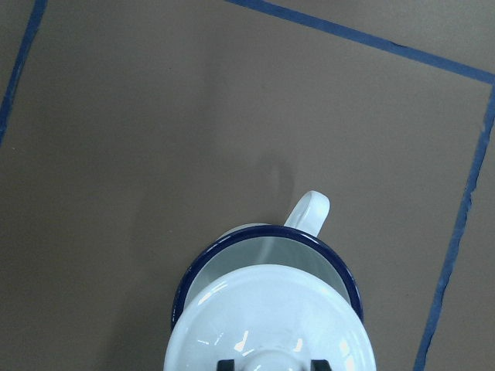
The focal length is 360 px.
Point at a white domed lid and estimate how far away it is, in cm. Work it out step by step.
Pixel: (263, 317)
Edge pixels: (180, 317), (357, 317)
Span in the image = 357 − 180 = 177 px
Actual span ≈ 8.4 cm
Depth = focal length × actual span ÷ span in the image = 360 × 8.4 ÷ 177 = 17.1 cm
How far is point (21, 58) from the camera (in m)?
0.298
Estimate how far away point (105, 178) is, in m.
0.299
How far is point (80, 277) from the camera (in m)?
0.297
